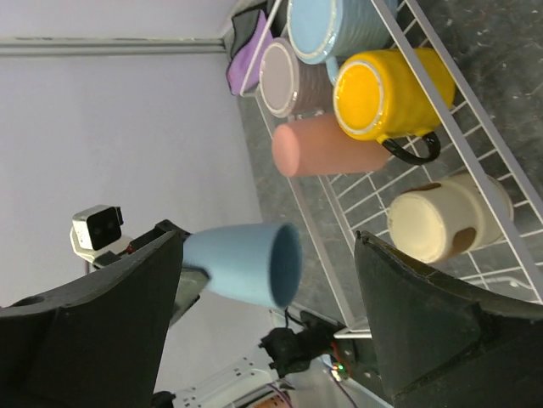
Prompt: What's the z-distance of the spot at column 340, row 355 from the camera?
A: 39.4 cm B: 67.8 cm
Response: B

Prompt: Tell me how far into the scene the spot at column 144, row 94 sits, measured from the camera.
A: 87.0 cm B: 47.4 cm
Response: A

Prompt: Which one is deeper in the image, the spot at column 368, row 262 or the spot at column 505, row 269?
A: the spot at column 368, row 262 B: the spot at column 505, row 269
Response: B

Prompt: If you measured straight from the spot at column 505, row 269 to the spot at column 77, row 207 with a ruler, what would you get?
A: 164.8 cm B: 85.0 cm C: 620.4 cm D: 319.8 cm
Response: B

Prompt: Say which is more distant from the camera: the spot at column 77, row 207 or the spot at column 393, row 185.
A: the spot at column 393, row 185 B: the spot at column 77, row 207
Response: B

